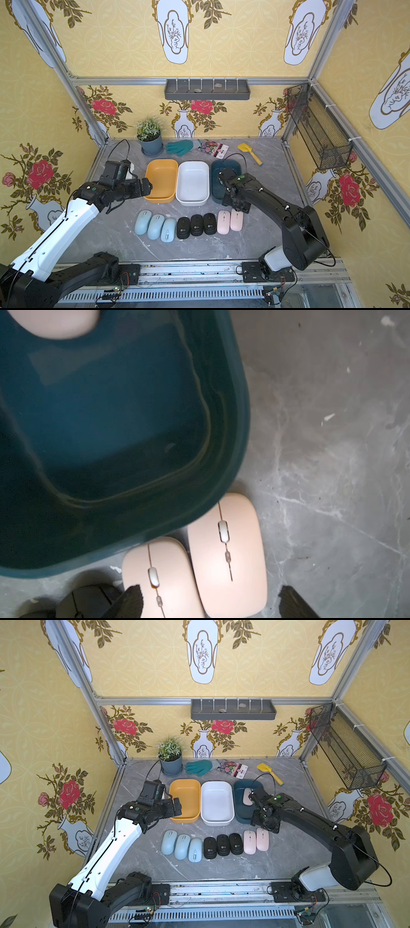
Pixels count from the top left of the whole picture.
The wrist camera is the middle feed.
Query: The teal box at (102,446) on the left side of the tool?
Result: yes
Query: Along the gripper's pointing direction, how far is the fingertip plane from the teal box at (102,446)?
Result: ~8.1 centimeters
